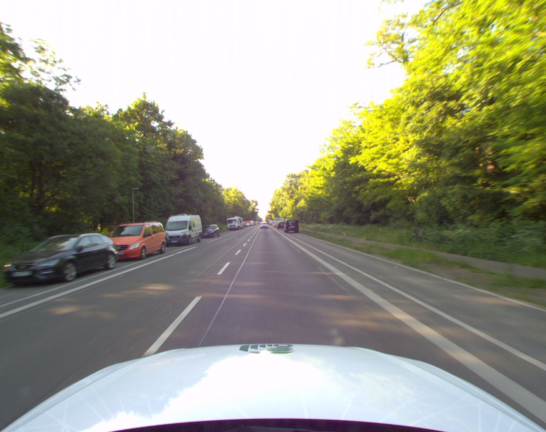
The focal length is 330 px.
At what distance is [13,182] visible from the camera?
64.7 ft

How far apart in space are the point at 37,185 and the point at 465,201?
2590 centimetres

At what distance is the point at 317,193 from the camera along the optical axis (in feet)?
189

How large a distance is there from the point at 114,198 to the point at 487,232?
99.6 feet

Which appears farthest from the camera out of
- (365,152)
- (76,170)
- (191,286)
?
(365,152)

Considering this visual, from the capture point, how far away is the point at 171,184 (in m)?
47.5

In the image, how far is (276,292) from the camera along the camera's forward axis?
275 inches

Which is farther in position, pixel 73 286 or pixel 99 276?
pixel 99 276

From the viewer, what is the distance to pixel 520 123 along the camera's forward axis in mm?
10542

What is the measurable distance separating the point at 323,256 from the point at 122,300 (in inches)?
371

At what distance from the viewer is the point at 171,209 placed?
4014 cm

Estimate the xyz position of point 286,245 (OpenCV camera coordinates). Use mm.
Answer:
(820, 1912, 21311)

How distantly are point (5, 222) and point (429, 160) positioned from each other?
25987 mm

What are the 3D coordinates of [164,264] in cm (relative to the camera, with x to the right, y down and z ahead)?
(-439, 193, 1288)

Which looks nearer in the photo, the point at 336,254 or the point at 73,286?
the point at 73,286

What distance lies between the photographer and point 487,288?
24.5 ft

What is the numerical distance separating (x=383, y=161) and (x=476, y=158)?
39.9 feet

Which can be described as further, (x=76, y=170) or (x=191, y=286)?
(x=76, y=170)

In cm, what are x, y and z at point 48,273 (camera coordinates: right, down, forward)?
(-650, 163, 915)

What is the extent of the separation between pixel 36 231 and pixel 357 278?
18589mm

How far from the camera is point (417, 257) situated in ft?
42.2

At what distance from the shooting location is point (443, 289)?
291 inches

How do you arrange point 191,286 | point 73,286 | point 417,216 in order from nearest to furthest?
1. point 191,286
2. point 73,286
3. point 417,216
